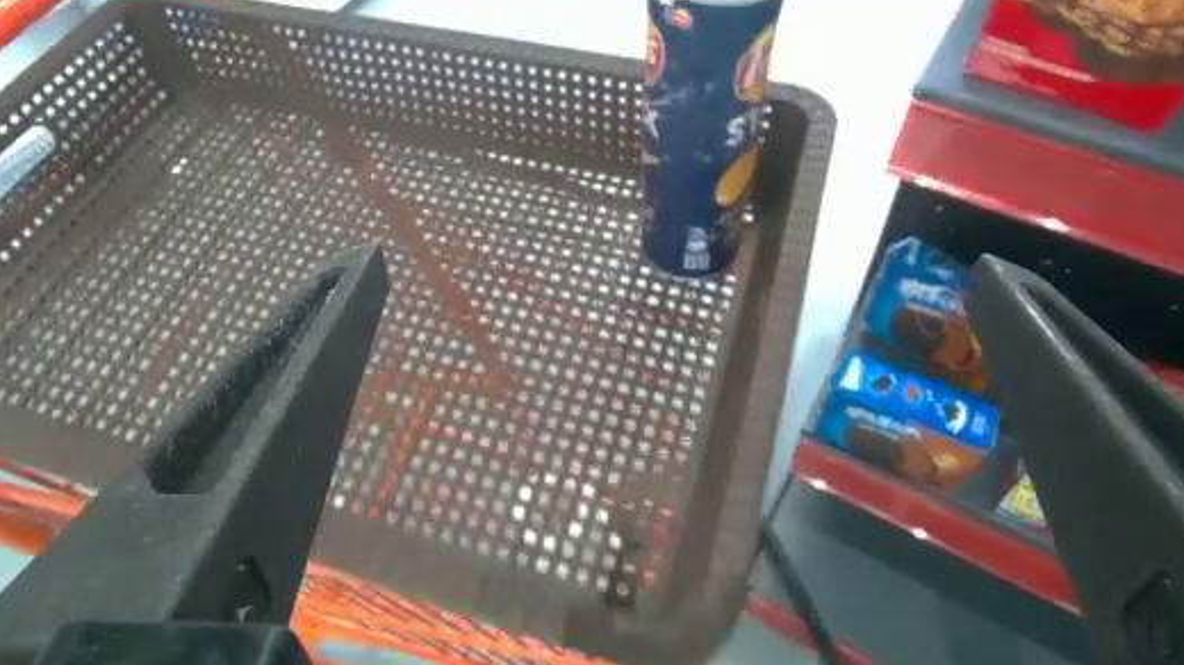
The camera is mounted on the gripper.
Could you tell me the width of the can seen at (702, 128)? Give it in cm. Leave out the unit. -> 6.4
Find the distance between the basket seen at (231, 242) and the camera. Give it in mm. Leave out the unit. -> 515
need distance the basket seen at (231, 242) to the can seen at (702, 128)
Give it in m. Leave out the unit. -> 0.343
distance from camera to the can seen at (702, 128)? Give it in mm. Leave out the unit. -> 378
